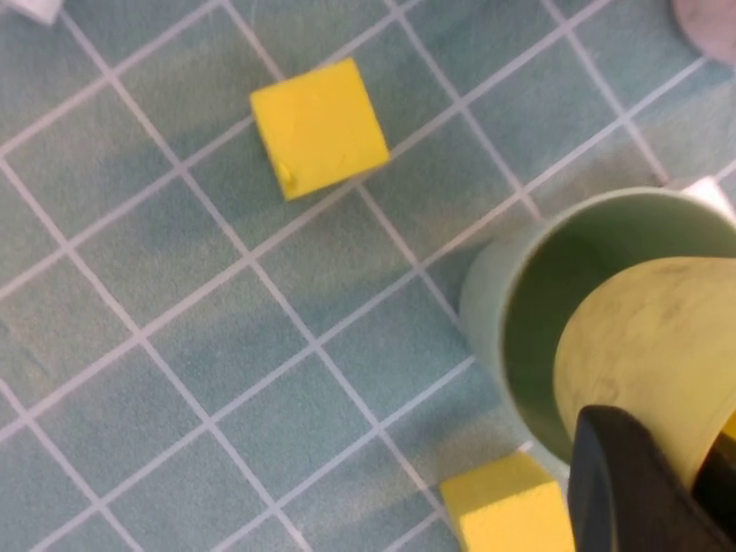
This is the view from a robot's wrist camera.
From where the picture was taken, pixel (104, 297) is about 25 cm away.
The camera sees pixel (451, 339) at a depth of 26 cm.
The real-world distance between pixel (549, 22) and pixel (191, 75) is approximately 13 cm.
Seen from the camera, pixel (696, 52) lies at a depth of 27 cm.
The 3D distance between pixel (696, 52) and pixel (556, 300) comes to 11 cm.
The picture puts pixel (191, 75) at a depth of 25 cm.
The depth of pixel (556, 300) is 26 cm.
